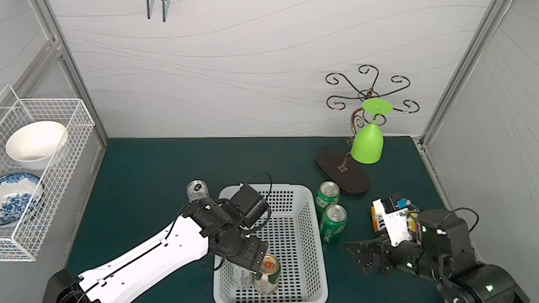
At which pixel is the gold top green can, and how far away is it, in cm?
(269, 269), 80.7 cm
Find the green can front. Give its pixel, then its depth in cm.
(335, 216), 91.0 cm
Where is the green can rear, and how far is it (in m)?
(329, 193), 0.962 m
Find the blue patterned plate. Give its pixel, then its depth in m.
(3, 200), 0.662 m
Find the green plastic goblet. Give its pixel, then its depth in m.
(367, 148), 0.940 m
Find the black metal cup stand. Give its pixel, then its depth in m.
(350, 172), 1.139 m
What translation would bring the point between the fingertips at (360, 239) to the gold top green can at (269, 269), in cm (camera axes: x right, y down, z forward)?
-19.0, 9.0, 7.9
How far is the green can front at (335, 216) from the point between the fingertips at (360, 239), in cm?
18.3
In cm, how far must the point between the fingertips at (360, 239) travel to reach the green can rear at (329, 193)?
24.8
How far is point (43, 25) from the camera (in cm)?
90.5
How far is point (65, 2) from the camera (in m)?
0.89
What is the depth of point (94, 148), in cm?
123.5
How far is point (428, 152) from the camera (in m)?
1.29
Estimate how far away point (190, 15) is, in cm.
91.5
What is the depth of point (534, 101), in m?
0.81
